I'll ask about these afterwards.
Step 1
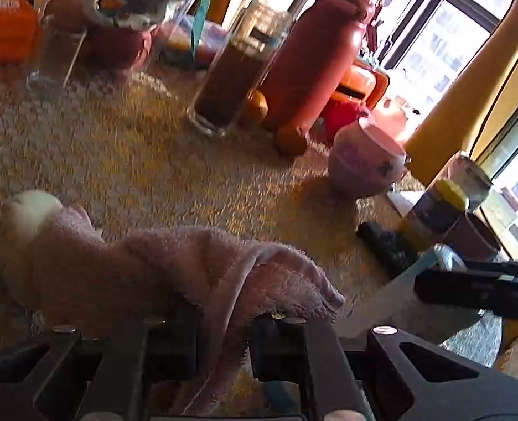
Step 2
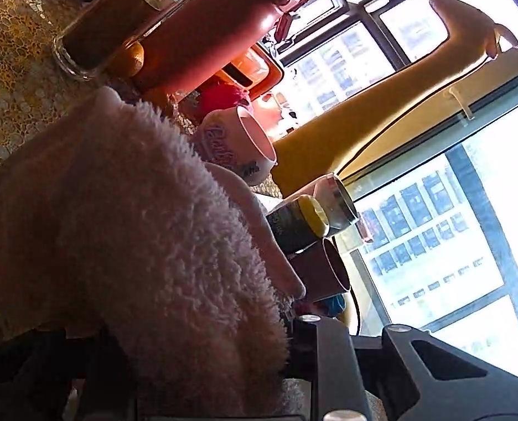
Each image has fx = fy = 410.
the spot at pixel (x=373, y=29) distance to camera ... 107.1 inches.
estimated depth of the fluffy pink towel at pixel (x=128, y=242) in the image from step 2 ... 3.0 inches.
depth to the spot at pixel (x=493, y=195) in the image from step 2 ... 99.9 inches.
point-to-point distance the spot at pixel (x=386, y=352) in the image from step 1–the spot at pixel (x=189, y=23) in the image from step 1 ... 27.2 inches.
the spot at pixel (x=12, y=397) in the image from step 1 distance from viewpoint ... 2.3 inches.
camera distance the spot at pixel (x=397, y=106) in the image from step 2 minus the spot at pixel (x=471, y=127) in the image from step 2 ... -6.8 inches.
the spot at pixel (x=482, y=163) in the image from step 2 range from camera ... 100.7 inches.
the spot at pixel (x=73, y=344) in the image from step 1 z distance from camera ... 3.2 inches.
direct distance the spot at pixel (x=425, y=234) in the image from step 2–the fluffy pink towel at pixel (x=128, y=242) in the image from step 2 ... 115.6 inches.
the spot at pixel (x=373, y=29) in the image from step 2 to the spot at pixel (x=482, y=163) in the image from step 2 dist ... 48.0 inches.
